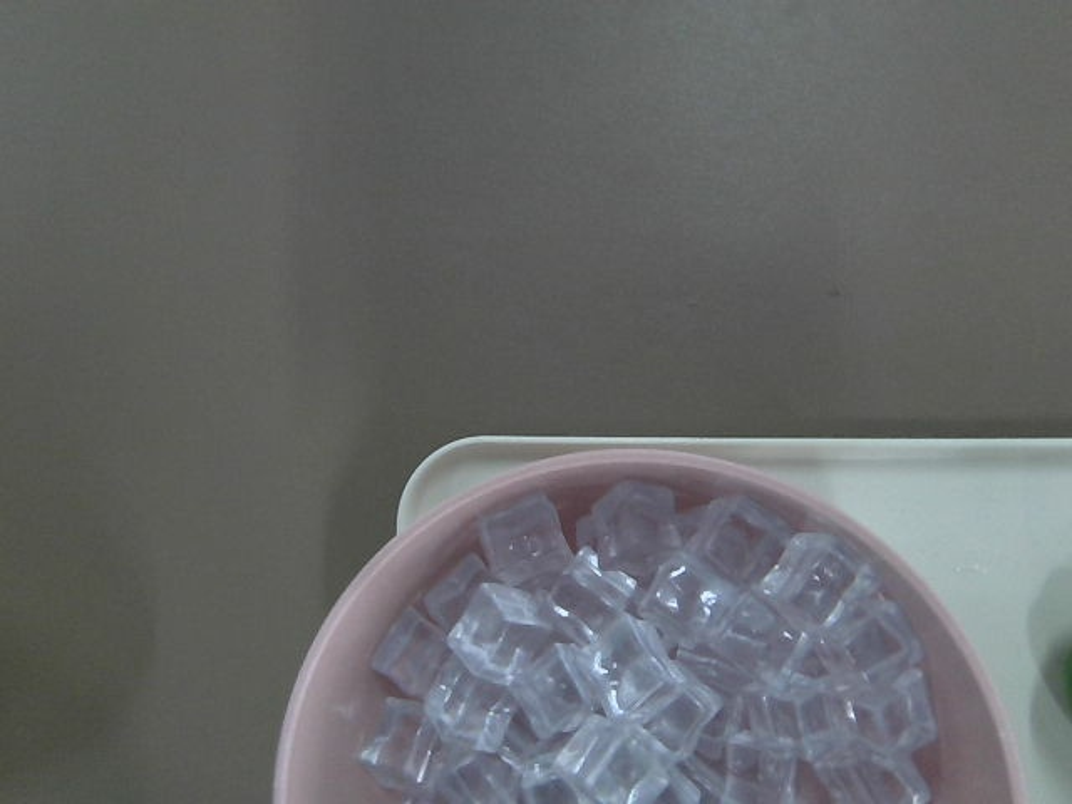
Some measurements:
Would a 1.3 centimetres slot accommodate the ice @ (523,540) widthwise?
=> no
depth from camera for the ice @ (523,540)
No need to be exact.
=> 25 centimetres
